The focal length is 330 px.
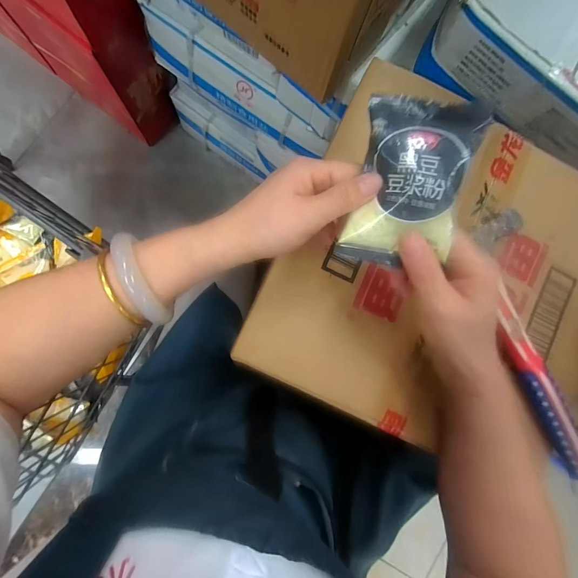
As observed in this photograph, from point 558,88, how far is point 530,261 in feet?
0.592

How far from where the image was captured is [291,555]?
22.2cm

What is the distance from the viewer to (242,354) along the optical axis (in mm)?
299

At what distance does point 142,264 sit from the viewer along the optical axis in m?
0.224

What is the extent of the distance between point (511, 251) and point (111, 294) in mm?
356

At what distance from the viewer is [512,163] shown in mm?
332

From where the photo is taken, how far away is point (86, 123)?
97.2 centimetres

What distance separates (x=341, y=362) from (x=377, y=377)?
0.037m

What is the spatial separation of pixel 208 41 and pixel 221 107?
135 mm

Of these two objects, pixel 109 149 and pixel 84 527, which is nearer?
pixel 84 527

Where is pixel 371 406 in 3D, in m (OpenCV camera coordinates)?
(0.076, 0.108, 0.307)

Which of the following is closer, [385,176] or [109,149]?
[385,176]

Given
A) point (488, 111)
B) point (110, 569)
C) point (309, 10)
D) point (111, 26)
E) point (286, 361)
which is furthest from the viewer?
point (111, 26)

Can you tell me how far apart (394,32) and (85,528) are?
2.098ft

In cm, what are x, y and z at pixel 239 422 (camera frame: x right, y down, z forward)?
(-6.4, 17.2, 43.0)

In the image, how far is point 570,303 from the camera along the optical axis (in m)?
0.334

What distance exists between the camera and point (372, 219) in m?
0.220

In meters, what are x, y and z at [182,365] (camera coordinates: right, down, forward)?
(-0.144, 0.104, 0.453)

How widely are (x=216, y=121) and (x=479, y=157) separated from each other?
2.334ft

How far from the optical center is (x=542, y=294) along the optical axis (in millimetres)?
332

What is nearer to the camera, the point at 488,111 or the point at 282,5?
the point at 282,5

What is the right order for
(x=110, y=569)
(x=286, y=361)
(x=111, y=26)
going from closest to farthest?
(x=110, y=569), (x=286, y=361), (x=111, y=26)

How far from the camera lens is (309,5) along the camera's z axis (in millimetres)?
334
